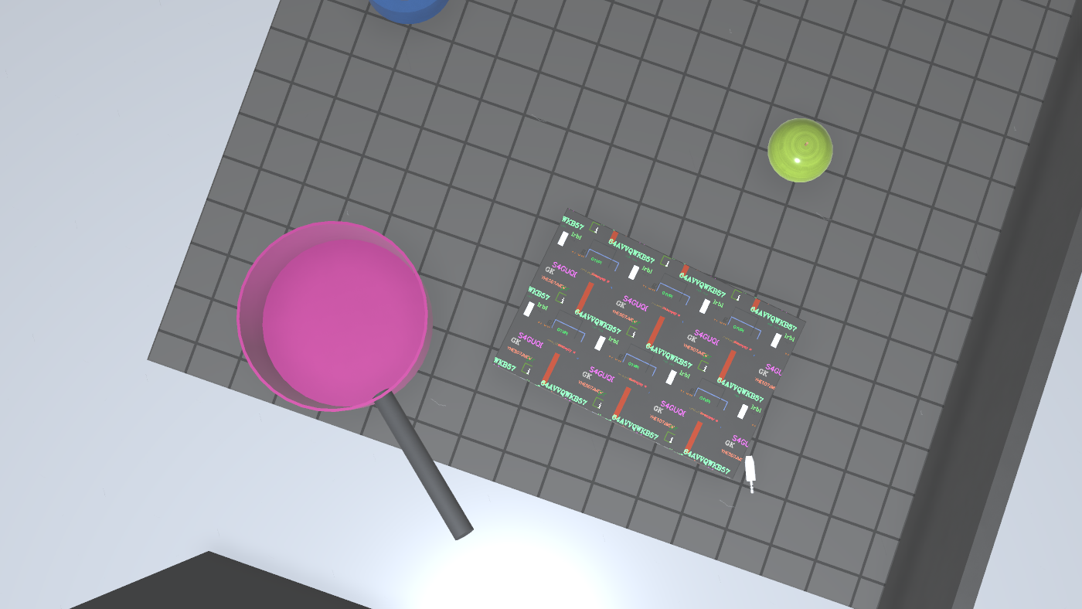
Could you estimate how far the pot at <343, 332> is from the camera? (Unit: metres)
~1.62 m

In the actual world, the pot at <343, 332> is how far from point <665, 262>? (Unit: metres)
~0.37 m

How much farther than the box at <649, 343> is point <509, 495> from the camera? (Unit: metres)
~0.85 m

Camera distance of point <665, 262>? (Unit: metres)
~1.58 m

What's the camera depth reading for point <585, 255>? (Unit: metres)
~1.58 m

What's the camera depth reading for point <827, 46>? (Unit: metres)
~1.65 m

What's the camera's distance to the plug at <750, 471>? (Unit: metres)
~1.60 m

